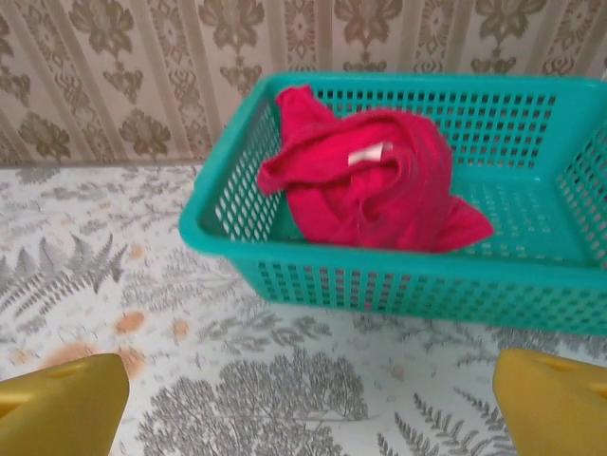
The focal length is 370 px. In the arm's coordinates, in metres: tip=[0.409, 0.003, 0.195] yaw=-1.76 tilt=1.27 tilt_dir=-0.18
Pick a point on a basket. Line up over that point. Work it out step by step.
Basket: pixel (398, 285)
Where the gripper would land: below the picture
Error right in the picture ≈ 0.056 m
Error up in the picture ≈ 0.110 m
Picture right, in the arm's axes = (cos(yaw), sin(yaw)) = (cos(-1.76), sin(-1.76)) = (-0.188, -0.982)
Picture up, in the arm's axes = (-sin(yaw), cos(yaw)) = (0.982, -0.188)
Move = error right × picture right + error up × picture up = 0.056 × (-0.188, -0.982) + 0.110 × (0.982, -0.188) = (0.097, -0.076) m
New position = tip + move = (0.409, 0.003) + (0.097, -0.076) = (0.506, -0.073) m
Length of the move = √(0.097² + (-0.076)²) = 0.123 m
Lined up before moving (within 0.02 m)? 0.123 ≥ 0.02, so no
